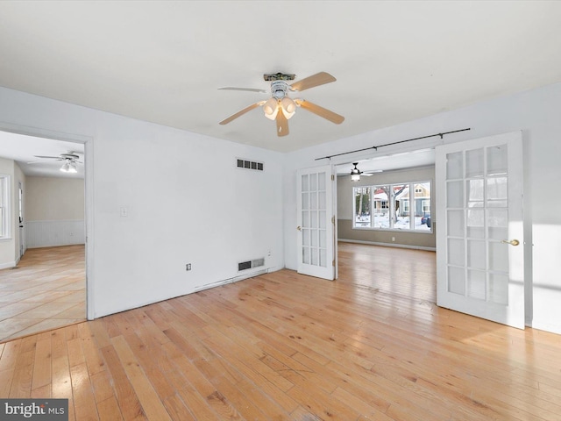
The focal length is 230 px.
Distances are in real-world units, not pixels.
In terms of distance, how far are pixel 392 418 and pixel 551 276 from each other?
7.99ft

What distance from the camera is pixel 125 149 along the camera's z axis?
310 centimetres

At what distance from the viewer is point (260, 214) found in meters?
4.71

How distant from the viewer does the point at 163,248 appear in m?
3.41

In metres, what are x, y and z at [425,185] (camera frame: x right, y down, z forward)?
(4.60, -0.79, 7.40)

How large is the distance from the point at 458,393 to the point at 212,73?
320cm

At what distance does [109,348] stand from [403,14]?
362 centimetres

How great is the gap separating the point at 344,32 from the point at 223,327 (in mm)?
2951

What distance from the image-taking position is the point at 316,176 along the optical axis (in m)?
4.56

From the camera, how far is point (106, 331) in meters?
2.55

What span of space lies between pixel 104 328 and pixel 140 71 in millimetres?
2711

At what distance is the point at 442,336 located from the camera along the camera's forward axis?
239cm

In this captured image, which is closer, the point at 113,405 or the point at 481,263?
the point at 113,405

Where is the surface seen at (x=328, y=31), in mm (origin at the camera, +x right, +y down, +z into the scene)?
(334, -1254, 1634)

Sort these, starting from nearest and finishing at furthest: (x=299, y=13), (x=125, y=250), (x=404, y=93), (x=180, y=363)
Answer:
(x=299, y=13)
(x=180, y=363)
(x=404, y=93)
(x=125, y=250)

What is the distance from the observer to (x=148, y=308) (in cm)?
314

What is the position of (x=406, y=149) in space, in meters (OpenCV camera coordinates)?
(1.87, -0.91, 3.48)

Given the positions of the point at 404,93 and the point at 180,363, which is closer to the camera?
the point at 180,363

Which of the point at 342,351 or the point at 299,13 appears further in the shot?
the point at 342,351

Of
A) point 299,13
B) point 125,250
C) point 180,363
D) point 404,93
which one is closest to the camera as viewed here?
point 299,13

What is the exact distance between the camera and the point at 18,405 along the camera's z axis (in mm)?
1569

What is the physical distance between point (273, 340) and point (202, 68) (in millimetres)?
2649

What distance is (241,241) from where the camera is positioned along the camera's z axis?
173 inches
